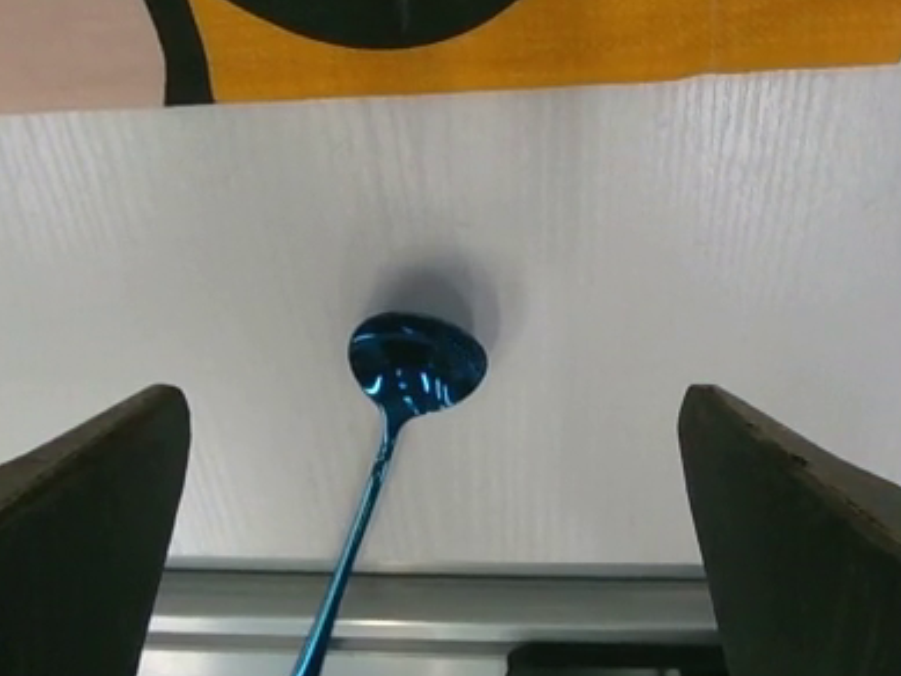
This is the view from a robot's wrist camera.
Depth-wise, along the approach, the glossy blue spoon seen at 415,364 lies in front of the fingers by 6.0 centimetres.
